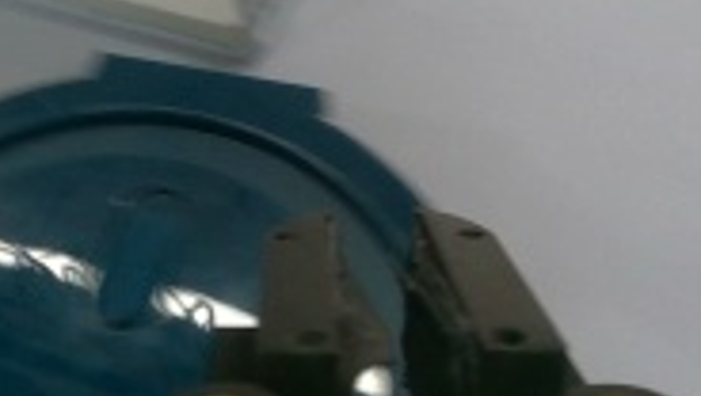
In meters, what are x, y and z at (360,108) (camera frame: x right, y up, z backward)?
(0.003, 0.026, -0.249)

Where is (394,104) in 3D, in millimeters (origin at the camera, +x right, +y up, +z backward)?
(13, 27, -249)

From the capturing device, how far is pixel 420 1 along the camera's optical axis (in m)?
0.265

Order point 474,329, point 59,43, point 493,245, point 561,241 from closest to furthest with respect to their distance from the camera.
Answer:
point 474,329 < point 493,245 < point 561,241 < point 59,43

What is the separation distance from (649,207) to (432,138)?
6.2 centimetres

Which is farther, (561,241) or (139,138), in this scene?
(561,241)

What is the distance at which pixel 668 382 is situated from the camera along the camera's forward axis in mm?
208

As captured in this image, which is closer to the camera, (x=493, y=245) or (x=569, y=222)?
(x=493, y=245)

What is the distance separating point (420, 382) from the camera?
0.309 ft

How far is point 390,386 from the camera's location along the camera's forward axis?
127 millimetres

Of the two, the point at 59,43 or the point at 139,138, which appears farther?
the point at 59,43

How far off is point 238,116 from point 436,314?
3.42 inches

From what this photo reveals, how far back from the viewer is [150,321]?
14.7 centimetres

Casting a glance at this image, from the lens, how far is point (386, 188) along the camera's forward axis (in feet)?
0.511

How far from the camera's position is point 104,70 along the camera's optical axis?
0.174m

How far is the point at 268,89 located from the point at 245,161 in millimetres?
18

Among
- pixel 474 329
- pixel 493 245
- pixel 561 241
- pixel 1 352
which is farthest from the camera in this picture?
pixel 561 241

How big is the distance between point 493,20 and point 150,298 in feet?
0.510

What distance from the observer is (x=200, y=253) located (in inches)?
6.01

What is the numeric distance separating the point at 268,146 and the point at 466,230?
0.213 ft

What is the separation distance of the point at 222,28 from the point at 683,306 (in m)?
0.150

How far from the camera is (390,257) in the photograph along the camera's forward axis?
0.478 feet

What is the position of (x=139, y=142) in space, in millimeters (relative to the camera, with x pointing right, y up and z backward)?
(-43, 11, -165)
